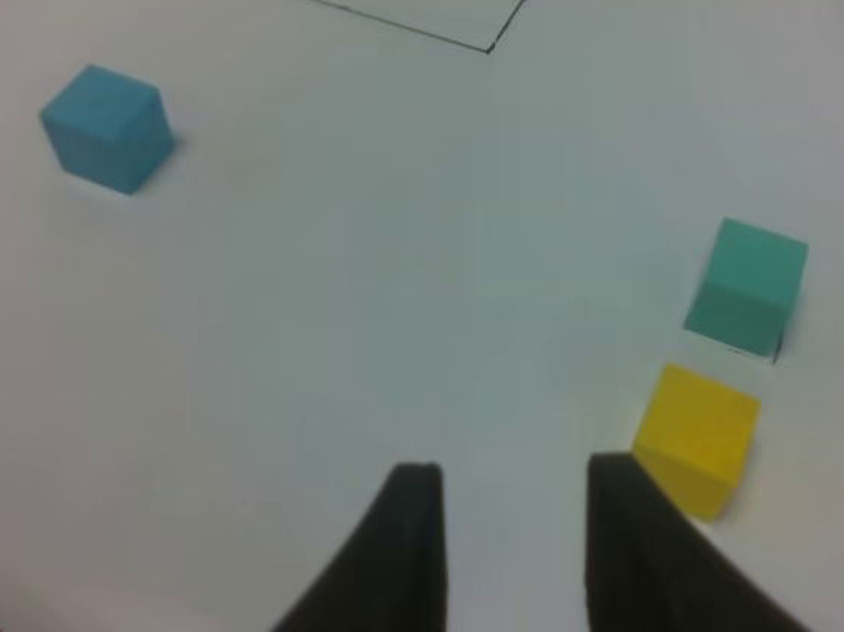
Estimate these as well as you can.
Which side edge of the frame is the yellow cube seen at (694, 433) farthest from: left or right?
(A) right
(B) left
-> (B) left
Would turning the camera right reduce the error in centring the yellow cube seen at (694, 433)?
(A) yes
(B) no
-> (A) yes
